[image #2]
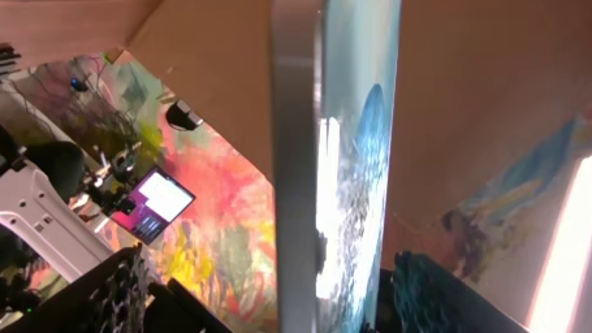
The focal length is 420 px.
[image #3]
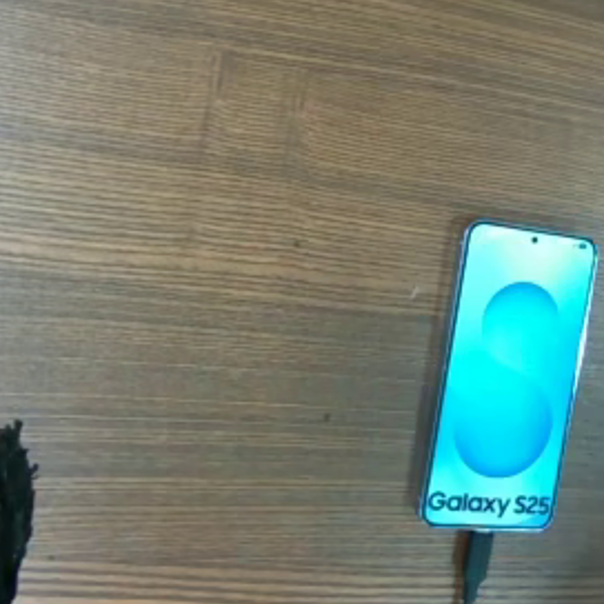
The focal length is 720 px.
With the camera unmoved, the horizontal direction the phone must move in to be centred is left.
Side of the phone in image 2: left.
